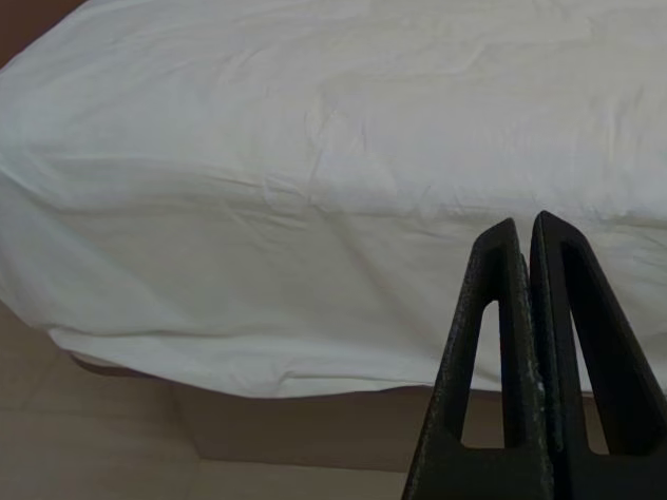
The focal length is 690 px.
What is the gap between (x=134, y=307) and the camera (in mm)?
789

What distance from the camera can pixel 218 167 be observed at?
2.250ft

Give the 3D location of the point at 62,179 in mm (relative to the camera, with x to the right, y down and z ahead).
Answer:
(-256, -66, 727)

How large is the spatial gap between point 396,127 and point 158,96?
0.243 meters

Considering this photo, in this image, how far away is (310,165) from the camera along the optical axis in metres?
0.670

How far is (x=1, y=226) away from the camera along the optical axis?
30.34 inches

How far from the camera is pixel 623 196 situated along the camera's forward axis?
1.997 feet

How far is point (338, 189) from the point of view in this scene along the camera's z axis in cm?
66.0

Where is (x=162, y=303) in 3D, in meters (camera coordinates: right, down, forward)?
(-0.179, 0.058, 0.780)

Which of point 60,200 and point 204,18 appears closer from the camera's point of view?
point 60,200

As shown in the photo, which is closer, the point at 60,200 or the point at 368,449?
the point at 60,200

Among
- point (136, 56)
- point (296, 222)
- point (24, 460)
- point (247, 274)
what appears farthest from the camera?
point (24, 460)

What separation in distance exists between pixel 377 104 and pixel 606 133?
23.3 cm

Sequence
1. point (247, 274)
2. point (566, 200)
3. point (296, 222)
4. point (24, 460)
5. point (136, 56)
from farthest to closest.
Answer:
point (24, 460) → point (136, 56) → point (247, 274) → point (296, 222) → point (566, 200)

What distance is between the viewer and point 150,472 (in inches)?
42.19

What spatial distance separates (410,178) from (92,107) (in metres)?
0.330

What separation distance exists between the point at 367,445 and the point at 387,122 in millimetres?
506

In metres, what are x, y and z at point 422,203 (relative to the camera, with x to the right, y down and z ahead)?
(0.083, -0.043, 0.644)

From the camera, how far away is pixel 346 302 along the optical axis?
0.723 metres

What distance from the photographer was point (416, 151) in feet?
2.171

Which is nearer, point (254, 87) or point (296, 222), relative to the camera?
point (296, 222)

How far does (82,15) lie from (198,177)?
1.133 ft

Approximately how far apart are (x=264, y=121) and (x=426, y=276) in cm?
22.0
